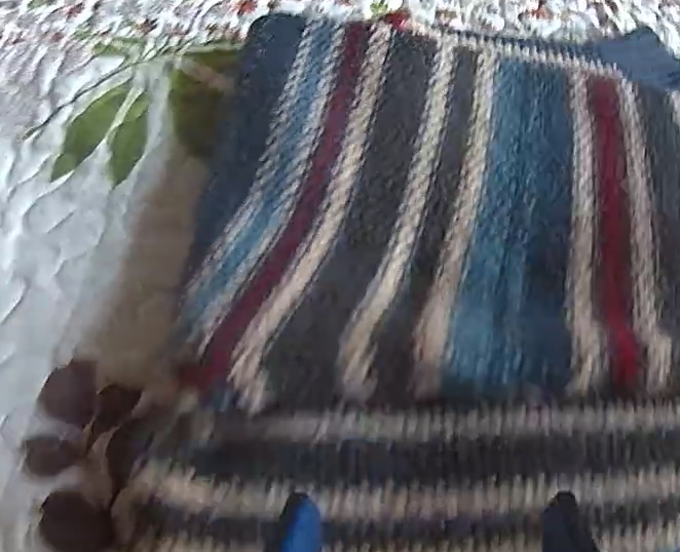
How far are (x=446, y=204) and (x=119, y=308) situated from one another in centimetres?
12.3

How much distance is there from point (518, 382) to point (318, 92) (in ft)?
0.453

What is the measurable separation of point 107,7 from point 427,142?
0.209m

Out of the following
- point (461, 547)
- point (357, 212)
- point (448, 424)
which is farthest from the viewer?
point (357, 212)

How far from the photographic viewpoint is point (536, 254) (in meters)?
0.213

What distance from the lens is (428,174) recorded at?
230 mm

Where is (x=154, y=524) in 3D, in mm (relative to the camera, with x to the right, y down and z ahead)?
(-53, 66, 159)

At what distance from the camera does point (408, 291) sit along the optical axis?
0.653 feet

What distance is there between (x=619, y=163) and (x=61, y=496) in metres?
0.236

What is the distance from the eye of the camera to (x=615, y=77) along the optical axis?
10.86 inches

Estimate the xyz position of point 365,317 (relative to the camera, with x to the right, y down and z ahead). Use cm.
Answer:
(0.8, 1.2, 18.9)

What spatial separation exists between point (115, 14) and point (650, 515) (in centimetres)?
34.2

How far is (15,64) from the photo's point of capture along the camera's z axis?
0.294 m

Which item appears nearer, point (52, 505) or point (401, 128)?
point (52, 505)

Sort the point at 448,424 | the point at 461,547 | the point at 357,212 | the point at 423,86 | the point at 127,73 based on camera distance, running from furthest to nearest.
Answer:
the point at 127,73 > the point at 423,86 > the point at 357,212 > the point at 448,424 > the point at 461,547

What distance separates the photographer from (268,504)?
166 millimetres

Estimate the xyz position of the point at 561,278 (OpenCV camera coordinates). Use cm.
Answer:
(7.5, 0.0, 20.7)

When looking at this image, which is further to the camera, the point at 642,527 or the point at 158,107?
the point at 158,107

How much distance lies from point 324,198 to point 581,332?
0.324 feet

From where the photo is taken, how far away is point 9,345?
20.9cm

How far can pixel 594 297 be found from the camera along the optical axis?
0.660 ft

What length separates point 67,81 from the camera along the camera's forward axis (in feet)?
0.927

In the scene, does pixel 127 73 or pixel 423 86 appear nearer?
pixel 423 86
